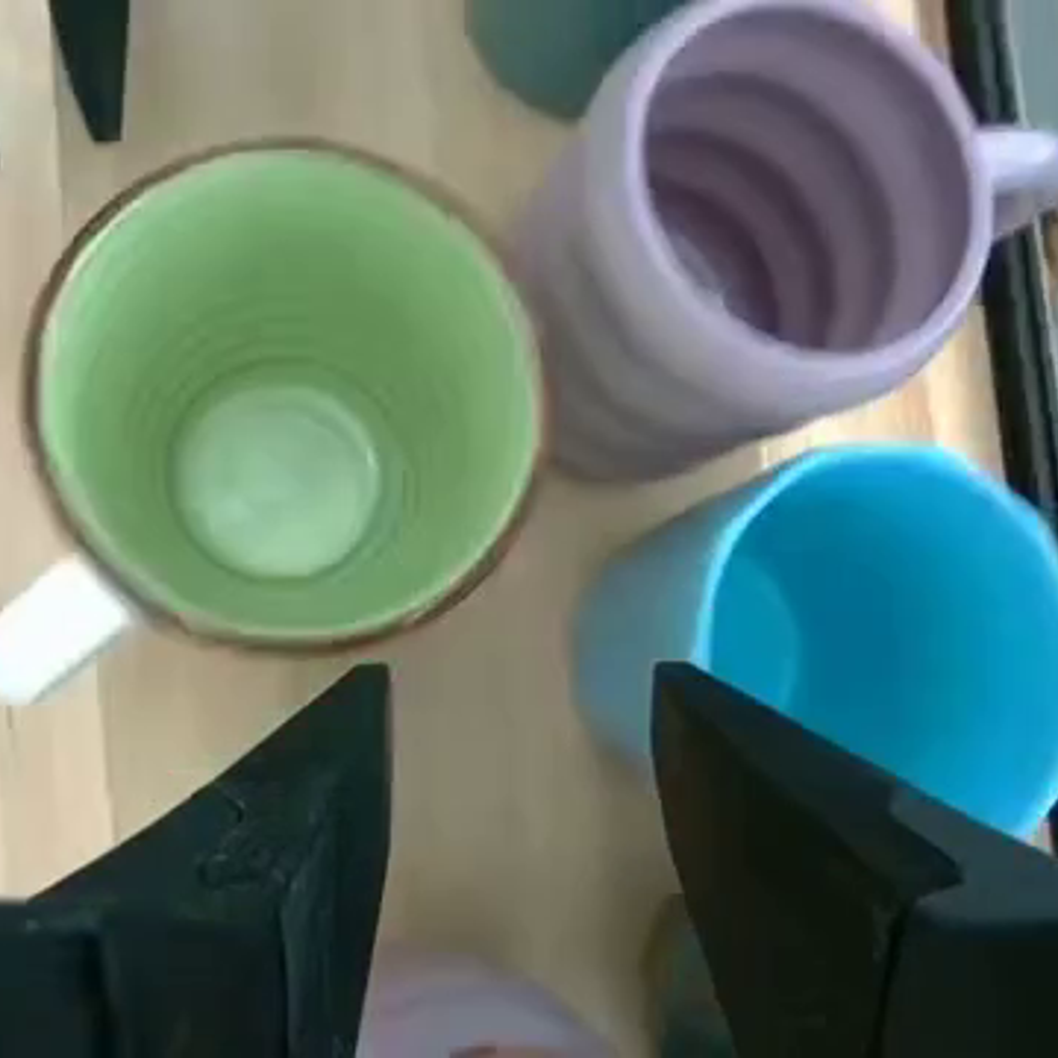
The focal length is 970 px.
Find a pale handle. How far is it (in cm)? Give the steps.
Pixel: (1027, 160)
Opposite edges: (1022, 130), (1038, 213)
Size in the image = √((1038 - 1022)² + (213 - 130)²) = 85 px
True size ≈ 1.9 cm
Distance from the camera = focal length × true size / size in the image = 970 × 1.9 / 85 = 21.7 cm
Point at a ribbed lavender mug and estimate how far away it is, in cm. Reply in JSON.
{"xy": [780, 195], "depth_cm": 22.3}
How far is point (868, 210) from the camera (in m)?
0.204
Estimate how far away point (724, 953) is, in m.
0.088
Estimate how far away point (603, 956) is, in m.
0.273
